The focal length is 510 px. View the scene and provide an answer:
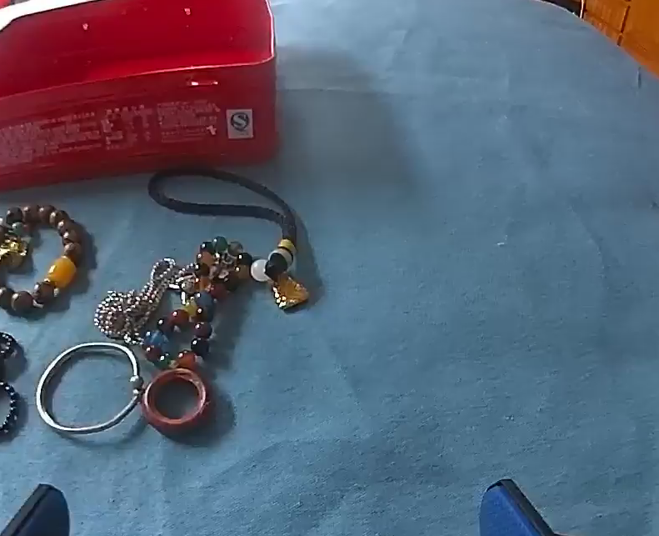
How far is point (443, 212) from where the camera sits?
0.981 feet

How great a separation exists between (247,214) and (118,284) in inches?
3.21

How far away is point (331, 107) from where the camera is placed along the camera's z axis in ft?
1.25

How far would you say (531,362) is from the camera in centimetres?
22.7

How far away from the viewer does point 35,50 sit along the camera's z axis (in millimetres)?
419

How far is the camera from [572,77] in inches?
20.05

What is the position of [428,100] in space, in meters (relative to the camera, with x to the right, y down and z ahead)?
(0.084, -0.140, 0.406)

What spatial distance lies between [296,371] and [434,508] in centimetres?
8.1

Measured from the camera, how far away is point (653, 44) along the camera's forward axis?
1635mm

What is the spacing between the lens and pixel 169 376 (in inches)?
7.82

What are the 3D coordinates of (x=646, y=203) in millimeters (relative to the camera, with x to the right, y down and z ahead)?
(248, -58, 344)

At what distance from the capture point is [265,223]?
10.99 inches

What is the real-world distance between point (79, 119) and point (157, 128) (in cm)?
4.9

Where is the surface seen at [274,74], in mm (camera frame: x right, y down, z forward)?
(-30, -114, 285)

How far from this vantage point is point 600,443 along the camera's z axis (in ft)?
0.65

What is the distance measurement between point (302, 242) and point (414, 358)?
8.8cm

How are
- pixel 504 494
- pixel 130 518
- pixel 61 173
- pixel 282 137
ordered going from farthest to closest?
1. pixel 282 137
2. pixel 61 173
3. pixel 130 518
4. pixel 504 494

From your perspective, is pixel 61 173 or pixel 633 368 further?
pixel 61 173

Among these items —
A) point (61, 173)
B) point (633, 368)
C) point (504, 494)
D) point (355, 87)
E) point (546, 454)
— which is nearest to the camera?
point (504, 494)

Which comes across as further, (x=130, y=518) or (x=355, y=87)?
(x=355, y=87)

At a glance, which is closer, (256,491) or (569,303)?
(256,491)

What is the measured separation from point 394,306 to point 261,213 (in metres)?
0.09

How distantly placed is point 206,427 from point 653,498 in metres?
0.20
